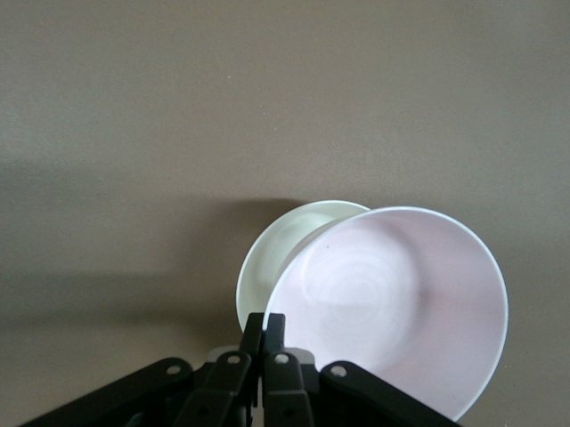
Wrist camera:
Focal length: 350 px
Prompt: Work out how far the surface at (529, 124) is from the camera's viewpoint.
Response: 0.291 m

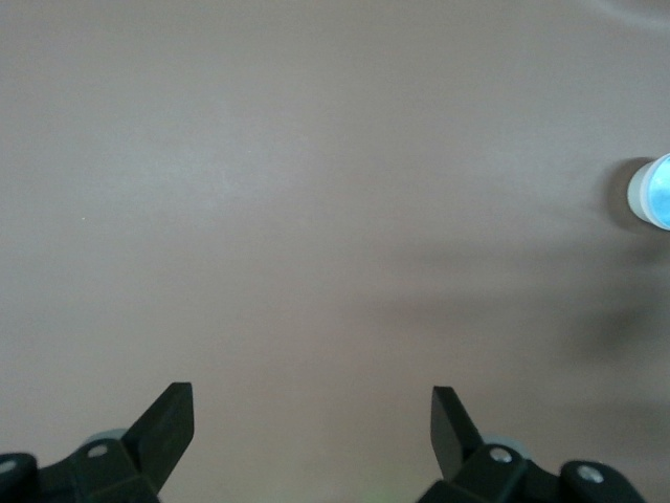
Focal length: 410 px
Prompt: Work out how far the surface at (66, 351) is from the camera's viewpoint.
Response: 0.657 m

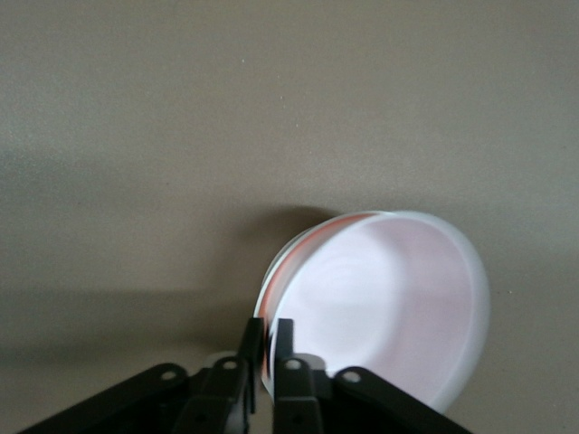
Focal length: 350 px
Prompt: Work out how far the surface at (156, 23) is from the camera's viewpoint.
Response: 0.173 m

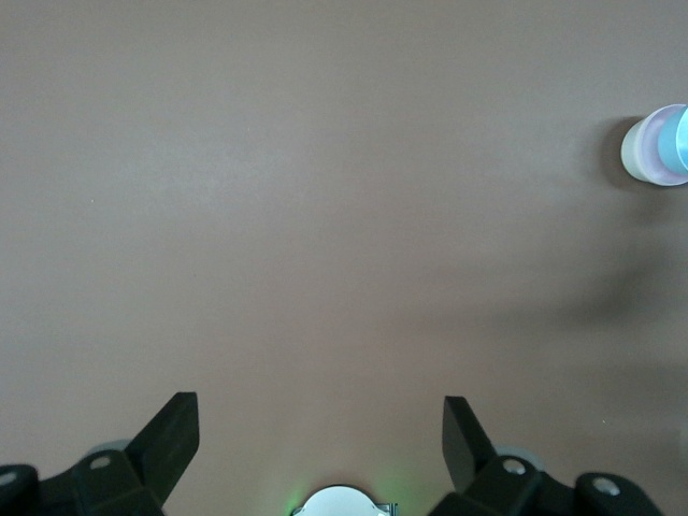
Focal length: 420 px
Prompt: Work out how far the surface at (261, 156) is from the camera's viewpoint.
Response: 0.671 m

